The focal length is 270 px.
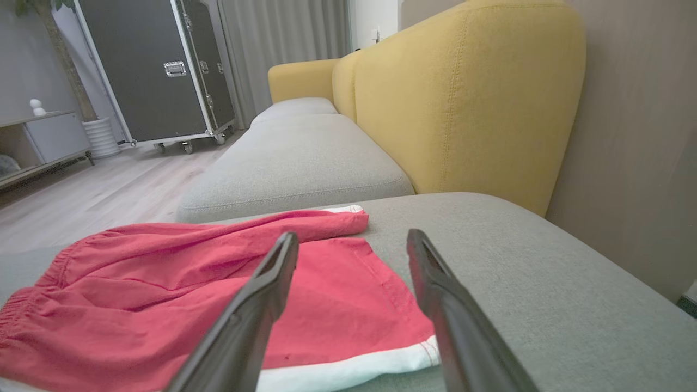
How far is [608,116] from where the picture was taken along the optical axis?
1.628 feet

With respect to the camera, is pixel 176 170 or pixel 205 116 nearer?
pixel 176 170

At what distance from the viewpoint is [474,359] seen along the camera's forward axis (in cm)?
6.1

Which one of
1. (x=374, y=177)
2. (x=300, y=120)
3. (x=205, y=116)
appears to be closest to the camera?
(x=374, y=177)

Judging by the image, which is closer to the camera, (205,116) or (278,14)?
(205,116)

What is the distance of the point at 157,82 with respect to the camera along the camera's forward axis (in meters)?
2.12

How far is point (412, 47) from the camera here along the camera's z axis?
0.63m

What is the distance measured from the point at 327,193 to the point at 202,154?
7.358 feet

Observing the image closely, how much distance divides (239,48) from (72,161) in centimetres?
207.1

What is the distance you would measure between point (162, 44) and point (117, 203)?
1361 mm

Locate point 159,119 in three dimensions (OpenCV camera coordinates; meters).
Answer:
(-1.613, -0.840, 2.247)

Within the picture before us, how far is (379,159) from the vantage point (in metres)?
0.72

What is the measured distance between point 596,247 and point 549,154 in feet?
0.73

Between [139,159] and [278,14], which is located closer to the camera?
[139,159]

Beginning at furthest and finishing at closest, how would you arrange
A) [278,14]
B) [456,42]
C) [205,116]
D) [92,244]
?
[278,14] > [205,116] > [456,42] > [92,244]

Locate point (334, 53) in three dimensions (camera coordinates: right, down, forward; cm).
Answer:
(-17.5, -196.7, 317.5)

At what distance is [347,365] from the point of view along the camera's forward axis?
0.18 meters

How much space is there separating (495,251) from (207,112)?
2.62 metres

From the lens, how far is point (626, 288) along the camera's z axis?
9.74 inches

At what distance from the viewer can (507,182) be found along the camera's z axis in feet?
1.92

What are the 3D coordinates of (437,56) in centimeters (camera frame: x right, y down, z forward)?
(17.3, -31.6, 51.8)

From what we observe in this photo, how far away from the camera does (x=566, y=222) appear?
2.020ft

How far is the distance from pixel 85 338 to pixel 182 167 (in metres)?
2.22
